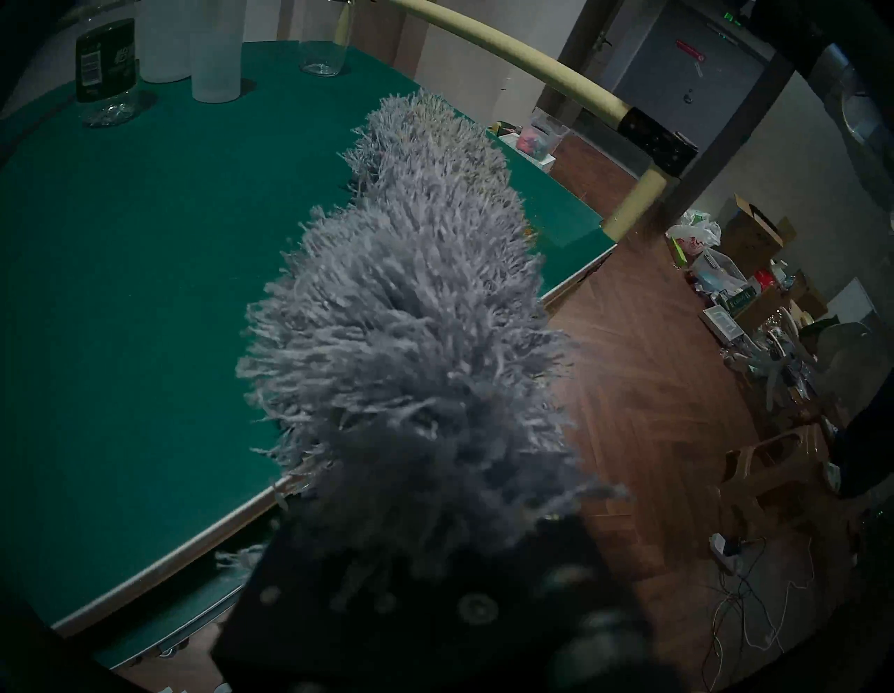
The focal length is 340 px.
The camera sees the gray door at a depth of 3685 mm.
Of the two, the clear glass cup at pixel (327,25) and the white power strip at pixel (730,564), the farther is the white power strip.
